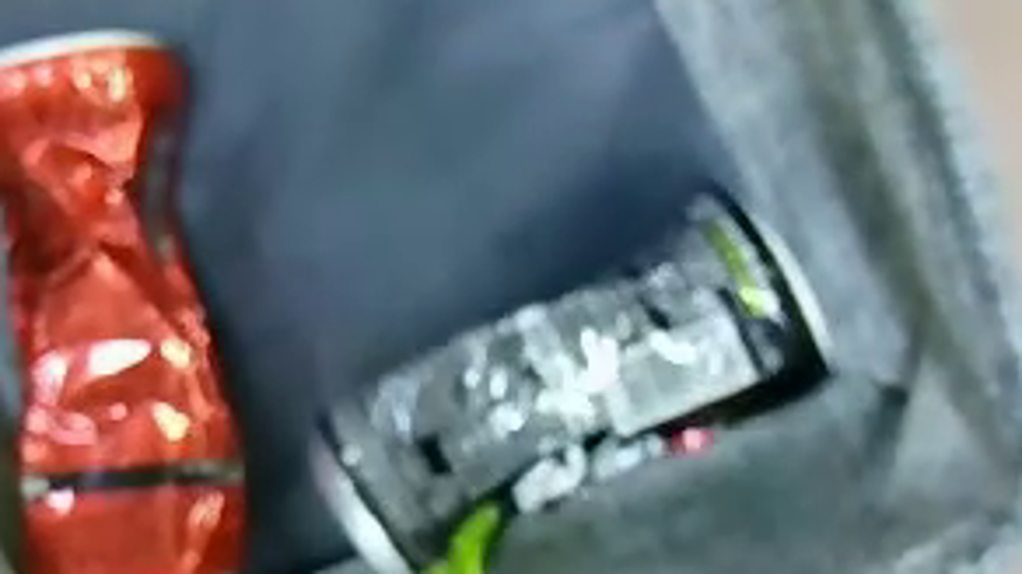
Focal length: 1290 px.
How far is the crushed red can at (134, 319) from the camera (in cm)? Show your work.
True size: about 4.2 cm
Edges: (15, 335), (205, 311)
Size in the image = sqrt((205 - 15)^2 + (335 - 311)^2) = 192 px
Distance = focal length * true size / size in the image = 1290 * 4.2 / 192 = 28.2 cm
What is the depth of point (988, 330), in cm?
23.2
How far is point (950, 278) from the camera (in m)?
0.241
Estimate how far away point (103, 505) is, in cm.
27.3
